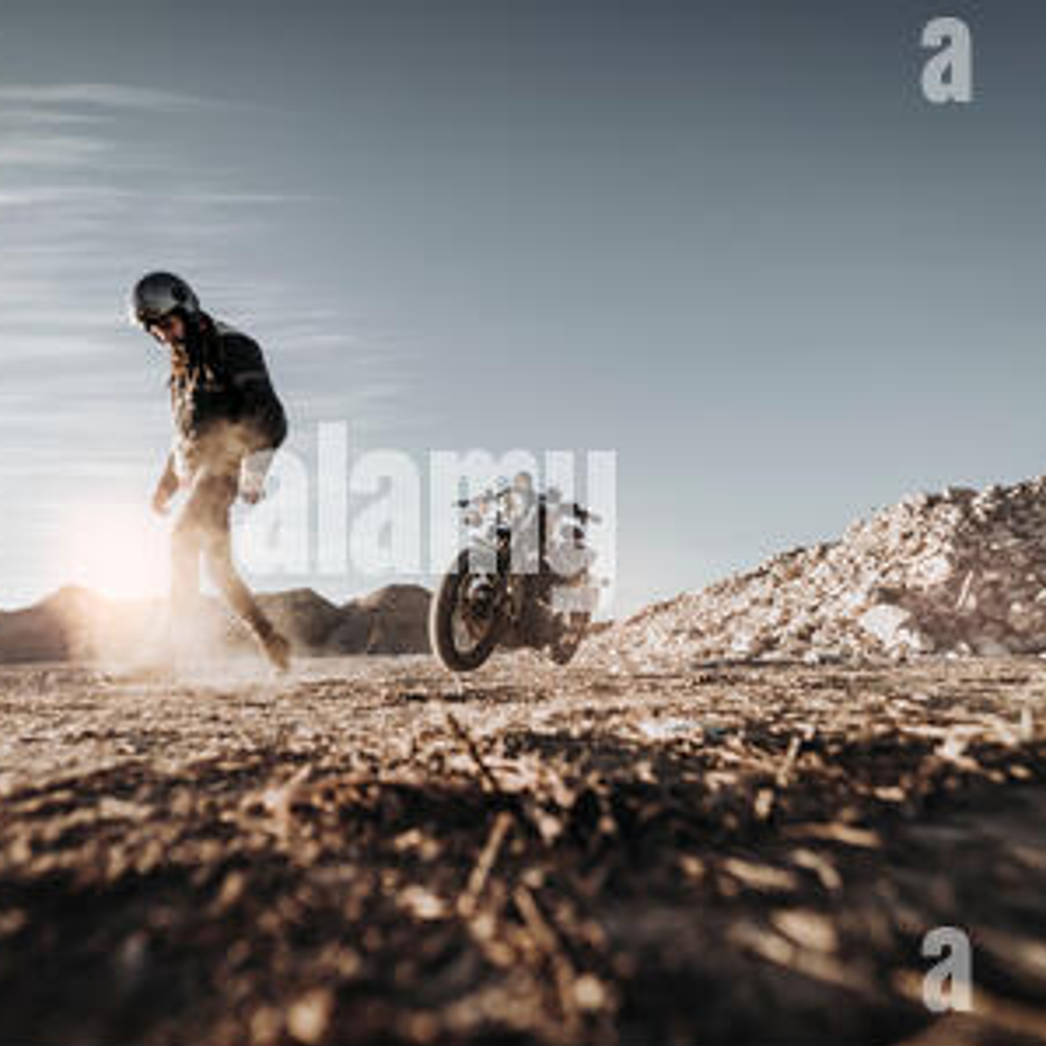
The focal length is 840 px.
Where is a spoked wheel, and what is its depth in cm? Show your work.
Pixel: (463, 617)
Opposite edges: (463, 669), (467, 554)
Span in pixels = sqrt((467 - 463)^2 + (669 - 554)^2) = 115 px
Real span: about 62.9 cm
Distance = focal length * real span / span in pixels = 840 * 62.9 / 115 = 459.4 cm
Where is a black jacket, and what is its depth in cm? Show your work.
Pixel: (225, 390)
Opposite edges: (190, 341), (264, 449)
Span in pixels = sqrt((264 - 190)^2 + (449 - 341)^2) = 131 px
Real span: about 54.3 cm
Distance = focal length * real span / span in pixels = 840 * 54.3 / 131 = 348.2 cm
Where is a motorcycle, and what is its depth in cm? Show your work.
Pixel: (516, 578)
Opposite edges: (463, 669), (561, 495)
Span in pixels = sqrt((561 - 463)^2 + (669 - 495)^2) = 200 px
Real span: about 111.3 cm
Distance = focal length * real span / span in pixels = 840 * 111.3 / 200 = 467.5 cm
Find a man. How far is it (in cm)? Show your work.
Pixel: (211, 442)
Opposite edges: (180, 278), (274, 666)
Span in pixels = sqrt((274 - 180)^2 + (666 - 278)^2) = 399 px
Real span: about 164.9 cm
Distance = focal length * real span / span in pixels = 840 * 164.9 / 399 = 347.2 cm
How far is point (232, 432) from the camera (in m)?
3.497
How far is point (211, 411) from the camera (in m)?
3.470
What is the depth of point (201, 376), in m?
3.480
